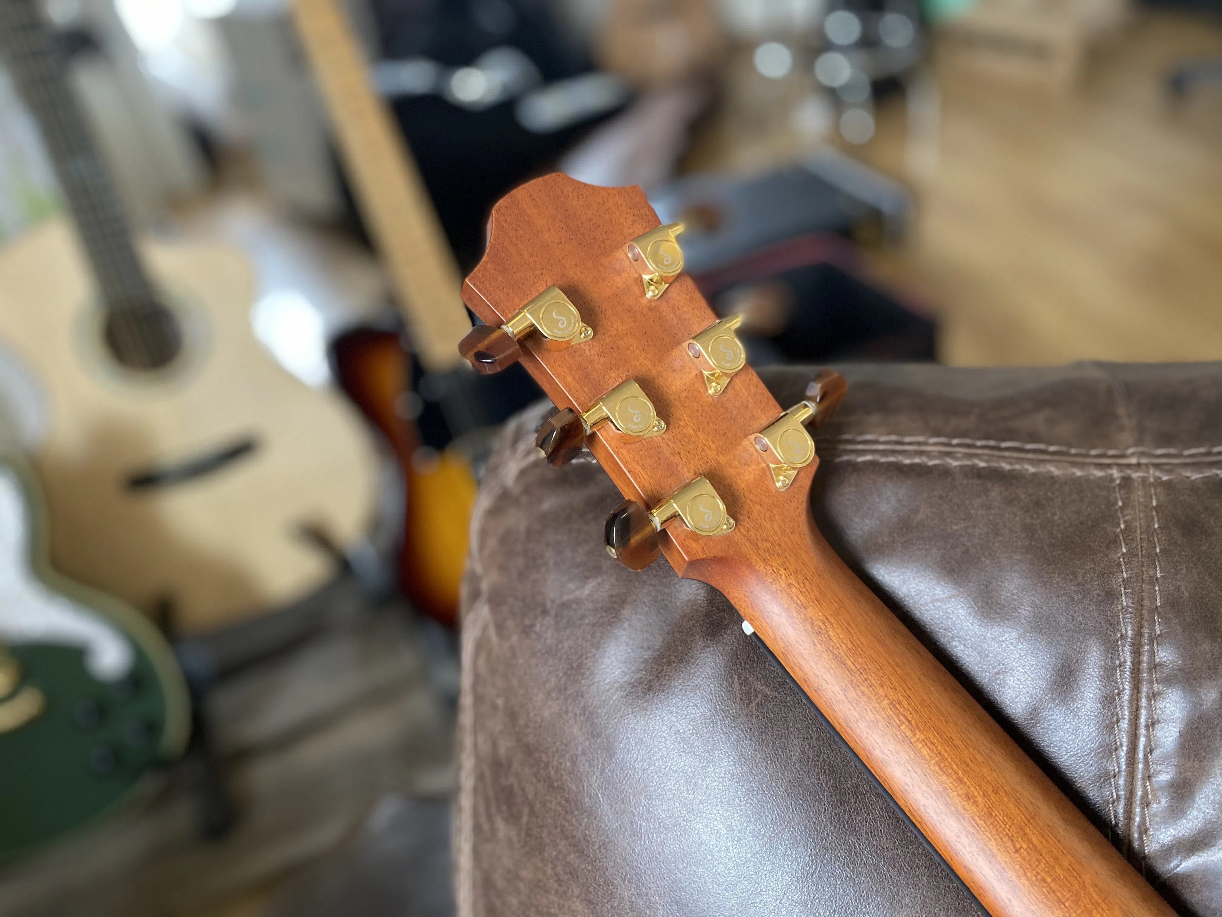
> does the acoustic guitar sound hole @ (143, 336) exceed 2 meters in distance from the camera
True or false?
False.
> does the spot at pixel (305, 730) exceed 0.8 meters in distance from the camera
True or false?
True.
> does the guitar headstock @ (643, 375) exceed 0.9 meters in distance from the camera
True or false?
False.
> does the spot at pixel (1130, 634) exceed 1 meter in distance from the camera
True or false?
False.
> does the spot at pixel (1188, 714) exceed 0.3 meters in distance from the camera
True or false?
True.
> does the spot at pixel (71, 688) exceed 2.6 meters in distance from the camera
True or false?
False.
